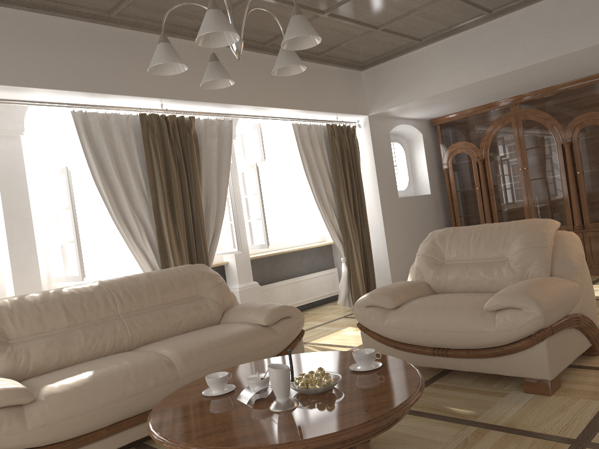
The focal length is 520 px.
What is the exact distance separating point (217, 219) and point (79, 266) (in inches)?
51.9

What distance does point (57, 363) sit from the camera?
9.63 feet

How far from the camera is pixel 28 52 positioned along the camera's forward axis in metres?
3.66

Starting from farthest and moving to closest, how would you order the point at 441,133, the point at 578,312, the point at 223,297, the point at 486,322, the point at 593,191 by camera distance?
the point at 441,133 > the point at 593,191 > the point at 223,297 > the point at 578,312 > the point at 486,322

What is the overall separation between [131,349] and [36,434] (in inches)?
38.5

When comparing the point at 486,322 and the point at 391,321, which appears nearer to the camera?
the point at 486,322

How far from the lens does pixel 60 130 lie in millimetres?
4485

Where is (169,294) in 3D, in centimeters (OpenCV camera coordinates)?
(-90, 49, 360)

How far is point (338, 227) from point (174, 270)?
2.66 m

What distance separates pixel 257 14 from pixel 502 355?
3.30 m

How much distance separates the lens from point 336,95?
6.03 meters

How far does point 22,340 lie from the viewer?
9.53 ft

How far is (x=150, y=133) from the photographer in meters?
4.38

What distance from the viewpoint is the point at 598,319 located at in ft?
13.5

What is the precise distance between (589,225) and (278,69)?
201 inches

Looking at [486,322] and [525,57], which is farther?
[525,57]

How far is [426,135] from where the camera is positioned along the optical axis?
7.36 m

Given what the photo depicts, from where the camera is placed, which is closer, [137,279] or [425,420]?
[425,420]

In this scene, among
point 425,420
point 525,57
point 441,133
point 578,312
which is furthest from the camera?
point 441,133

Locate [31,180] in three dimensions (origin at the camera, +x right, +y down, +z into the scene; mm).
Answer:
(-2291, -378, 4441)

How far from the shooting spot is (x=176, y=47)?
4.54 metres

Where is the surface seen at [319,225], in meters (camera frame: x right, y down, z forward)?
(0.27, 0.02, 7.04)

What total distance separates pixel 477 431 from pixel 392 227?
167 inches
